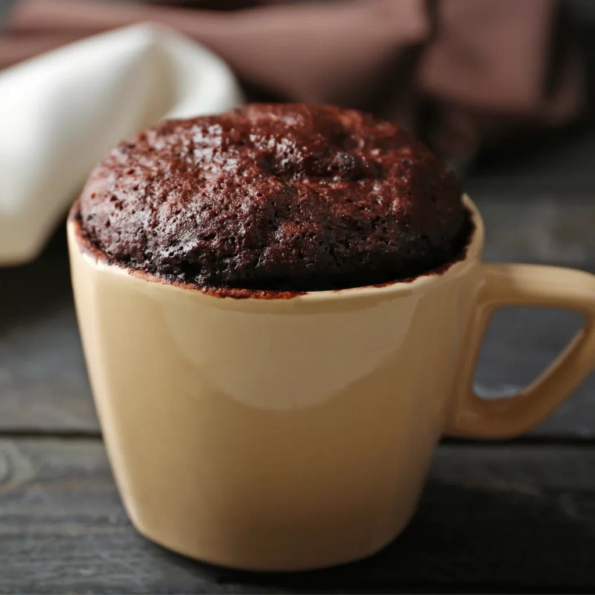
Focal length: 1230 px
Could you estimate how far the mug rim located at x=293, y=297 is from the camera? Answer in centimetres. Somewhere near 24.5 cm.
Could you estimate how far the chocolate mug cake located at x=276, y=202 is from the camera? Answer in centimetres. Somewhere near 25.6 cm.
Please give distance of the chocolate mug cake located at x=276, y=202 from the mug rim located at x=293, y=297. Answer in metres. They're about 0.023 m apart.
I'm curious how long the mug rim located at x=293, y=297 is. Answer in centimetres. About 8.3 cm.
